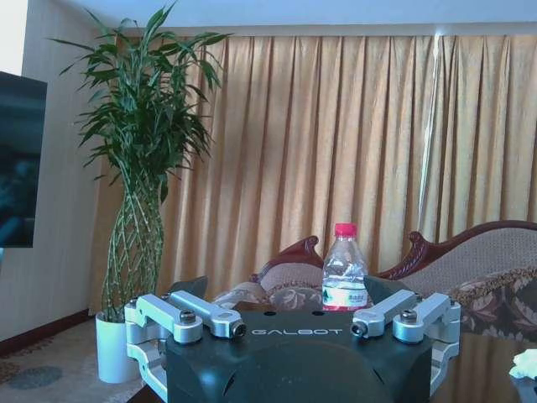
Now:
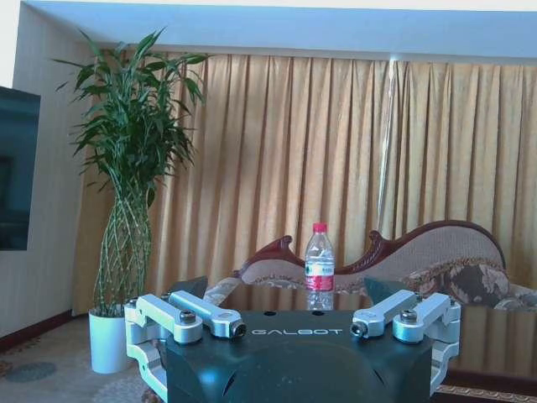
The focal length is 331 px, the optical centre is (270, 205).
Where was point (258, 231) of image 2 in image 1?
[281, 230]
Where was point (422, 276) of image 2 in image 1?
[477, 288]
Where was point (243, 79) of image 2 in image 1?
[267, 63]
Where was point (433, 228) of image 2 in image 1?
[488, 230]
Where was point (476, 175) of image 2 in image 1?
out of view
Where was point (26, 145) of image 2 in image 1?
[32, 136]
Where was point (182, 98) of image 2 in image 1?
[201, 86]
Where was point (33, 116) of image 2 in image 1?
[40, 104]
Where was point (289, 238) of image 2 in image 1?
[316, 238]
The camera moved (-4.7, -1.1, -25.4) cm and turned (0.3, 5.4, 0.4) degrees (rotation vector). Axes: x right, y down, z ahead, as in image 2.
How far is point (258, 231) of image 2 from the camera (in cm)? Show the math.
Match in image 1: (281, 230)
Lens distortion: small
With the camera's turn undone = (281, 230) rotated by (-0.3, -5.4, -0.4) degrees = (250, 232)
Parallax in x = 250 - 258 = -8 px, too small to triangulate
Depth by eye ≈ 275.6 cm
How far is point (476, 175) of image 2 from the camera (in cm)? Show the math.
Match in image 1: out of view, so can't triangulate
Depth by eye ≈ 261.6 cm
